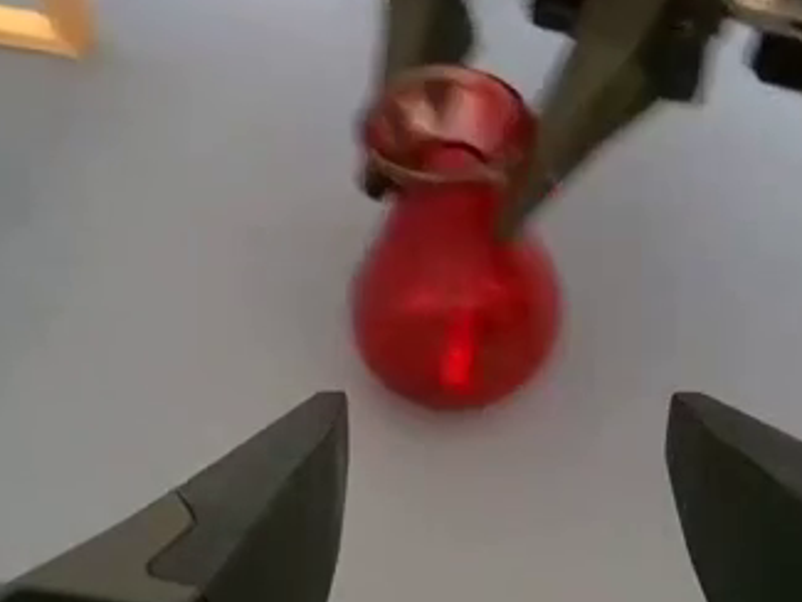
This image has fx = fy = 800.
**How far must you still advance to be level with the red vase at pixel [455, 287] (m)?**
Approximately 0.096m.

